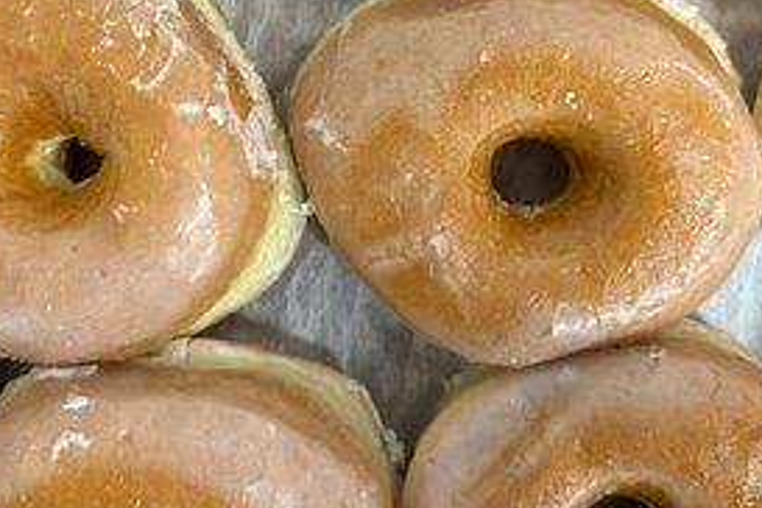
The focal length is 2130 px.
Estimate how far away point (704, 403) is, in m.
0.424
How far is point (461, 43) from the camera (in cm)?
41.9
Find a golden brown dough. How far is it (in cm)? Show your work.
Location: (542, 99)
Opposite edges: (291, 115), (760, 205)
Size in the image = √((760 - 291)² + (205 - 115)²) = 478 px
True size ≈ 9.4 cm
Depth = focal length · true size / size in the image = 2130 · 9.4 / 478 = 41.9 cm
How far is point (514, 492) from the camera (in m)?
0.422
